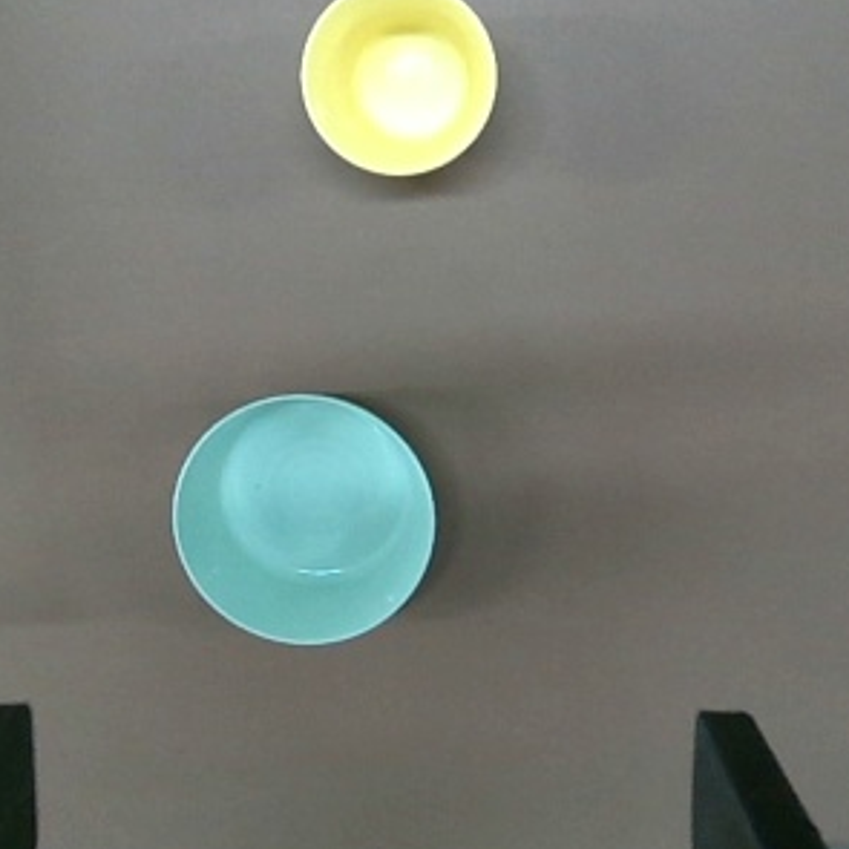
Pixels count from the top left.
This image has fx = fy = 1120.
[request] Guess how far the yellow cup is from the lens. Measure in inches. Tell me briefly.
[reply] Depth: 19.5 in.
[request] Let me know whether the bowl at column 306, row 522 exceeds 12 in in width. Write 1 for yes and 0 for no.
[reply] 0
